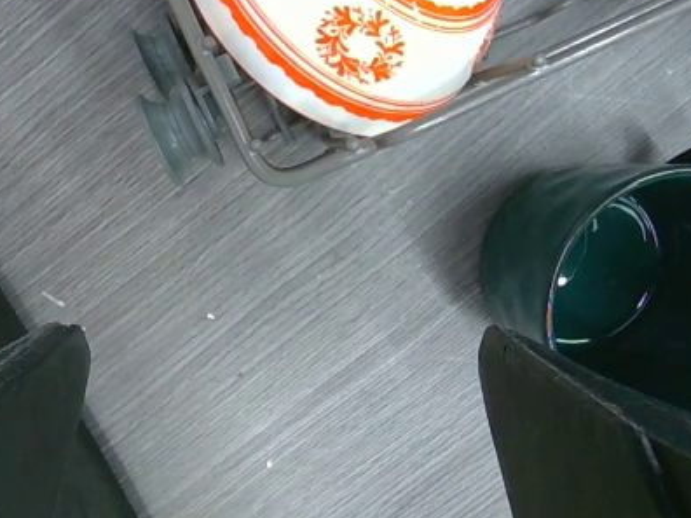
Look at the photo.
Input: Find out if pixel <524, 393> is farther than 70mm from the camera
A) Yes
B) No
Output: A
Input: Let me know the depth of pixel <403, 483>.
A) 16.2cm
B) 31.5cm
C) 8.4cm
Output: B
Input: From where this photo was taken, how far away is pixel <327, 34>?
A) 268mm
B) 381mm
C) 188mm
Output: C
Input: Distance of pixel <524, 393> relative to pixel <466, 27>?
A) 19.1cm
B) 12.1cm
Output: B
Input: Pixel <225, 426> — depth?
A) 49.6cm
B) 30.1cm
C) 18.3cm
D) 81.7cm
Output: B
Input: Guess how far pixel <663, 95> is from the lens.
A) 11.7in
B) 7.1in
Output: A
